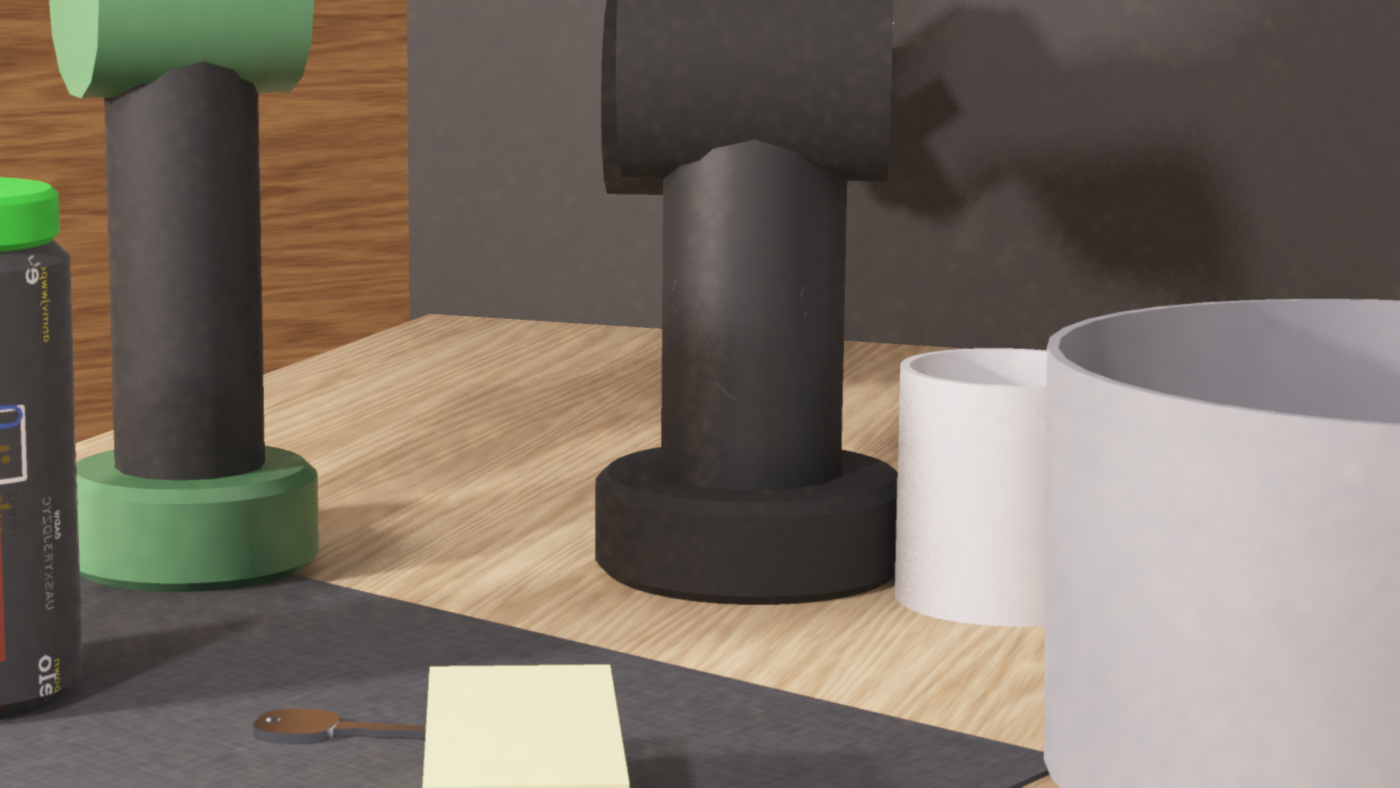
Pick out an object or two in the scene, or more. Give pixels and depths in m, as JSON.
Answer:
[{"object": "block", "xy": [523, 728], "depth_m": 0.708}]

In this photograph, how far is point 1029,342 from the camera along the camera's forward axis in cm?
144.3

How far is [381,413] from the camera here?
4.167 ft

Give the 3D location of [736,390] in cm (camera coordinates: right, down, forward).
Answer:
(1.2, -0.1, 96.0)

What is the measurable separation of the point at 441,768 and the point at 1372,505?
0.228 metres

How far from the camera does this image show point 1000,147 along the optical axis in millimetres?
1430

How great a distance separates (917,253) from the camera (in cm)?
145.3

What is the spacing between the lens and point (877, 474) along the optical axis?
99.2cm

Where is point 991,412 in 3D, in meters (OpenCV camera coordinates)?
(0.094, 0.006, 0.918)

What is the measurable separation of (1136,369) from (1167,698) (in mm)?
146

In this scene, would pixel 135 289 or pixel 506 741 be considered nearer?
pixel 506 741

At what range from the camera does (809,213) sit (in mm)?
953

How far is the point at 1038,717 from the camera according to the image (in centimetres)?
83.2

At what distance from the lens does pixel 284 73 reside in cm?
95.6

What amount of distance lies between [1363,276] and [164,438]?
0.661 m

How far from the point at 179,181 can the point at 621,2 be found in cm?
15.8

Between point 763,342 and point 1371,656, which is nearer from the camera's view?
point 1371,656
